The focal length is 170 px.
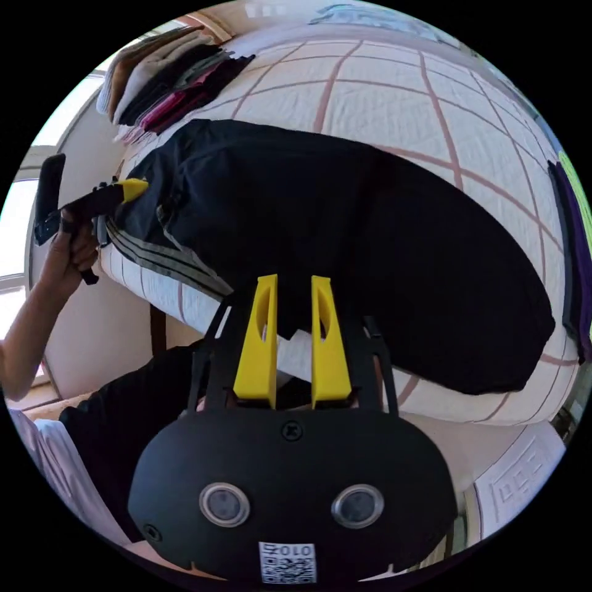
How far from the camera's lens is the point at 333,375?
66 millimetres

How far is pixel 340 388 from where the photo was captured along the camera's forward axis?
61 mm

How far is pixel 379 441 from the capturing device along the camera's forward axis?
0.131ft

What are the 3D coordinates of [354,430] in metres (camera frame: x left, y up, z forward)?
(-0.019, -0.040, 0.044)

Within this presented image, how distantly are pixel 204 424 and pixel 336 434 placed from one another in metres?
0.043

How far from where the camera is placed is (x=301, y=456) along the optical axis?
38mm

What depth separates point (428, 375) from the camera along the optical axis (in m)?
0.130

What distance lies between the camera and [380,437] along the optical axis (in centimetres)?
4.1

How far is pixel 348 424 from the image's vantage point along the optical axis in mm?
45

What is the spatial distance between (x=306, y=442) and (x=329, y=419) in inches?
0.41

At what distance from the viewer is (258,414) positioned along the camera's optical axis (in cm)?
4.9

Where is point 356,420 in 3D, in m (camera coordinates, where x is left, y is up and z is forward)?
(-0.020, -0.038, 0.046)

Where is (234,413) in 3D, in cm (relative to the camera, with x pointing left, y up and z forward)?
(2.0, -3.7, 4.8)

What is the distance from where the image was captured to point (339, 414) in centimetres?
4.8
